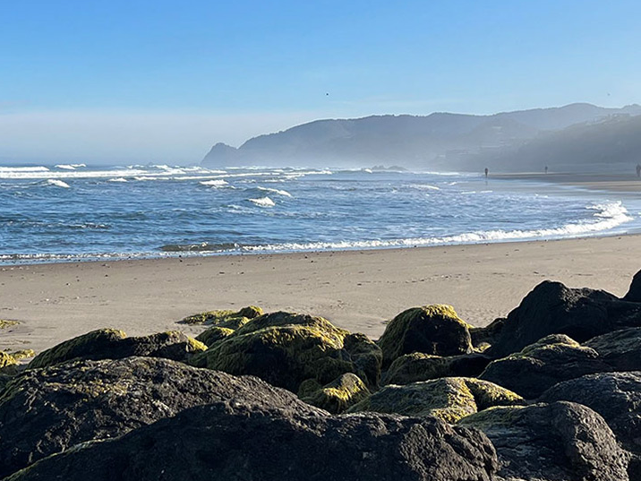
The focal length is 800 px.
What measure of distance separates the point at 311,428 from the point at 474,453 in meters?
0.50

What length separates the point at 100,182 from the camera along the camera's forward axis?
57053 millimetres

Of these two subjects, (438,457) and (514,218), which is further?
(514,218)

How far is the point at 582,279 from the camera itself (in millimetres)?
11402

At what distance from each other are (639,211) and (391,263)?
660 inches

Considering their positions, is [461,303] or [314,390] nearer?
[314,390]

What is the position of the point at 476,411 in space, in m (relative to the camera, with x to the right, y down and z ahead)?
(0.73, 0.80, 3.80)

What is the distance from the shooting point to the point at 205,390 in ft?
10.8

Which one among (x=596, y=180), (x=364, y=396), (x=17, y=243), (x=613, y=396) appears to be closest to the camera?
(x=613, y=396)

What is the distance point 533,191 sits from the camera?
149 feet

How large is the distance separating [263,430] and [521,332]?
12.6 ft

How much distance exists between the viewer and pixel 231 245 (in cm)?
1870

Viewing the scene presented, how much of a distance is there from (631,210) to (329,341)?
25182mm

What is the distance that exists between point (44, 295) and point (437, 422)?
31.7 ft

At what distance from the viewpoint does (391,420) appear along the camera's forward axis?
2.52 m

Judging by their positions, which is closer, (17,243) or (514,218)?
(17,243)

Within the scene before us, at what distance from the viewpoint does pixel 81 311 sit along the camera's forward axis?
9.80 m

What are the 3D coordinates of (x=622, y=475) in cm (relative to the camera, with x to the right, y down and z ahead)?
(109, 85, 295)

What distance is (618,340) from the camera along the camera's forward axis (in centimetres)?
470

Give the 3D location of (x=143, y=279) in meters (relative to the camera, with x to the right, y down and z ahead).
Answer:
(-2.84, 0.62, 12.72)

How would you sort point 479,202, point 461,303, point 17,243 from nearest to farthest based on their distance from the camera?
1. point 461,303
2. point 17,243
3. point 479,202

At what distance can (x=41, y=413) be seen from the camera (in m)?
3.10

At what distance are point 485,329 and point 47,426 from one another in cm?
485
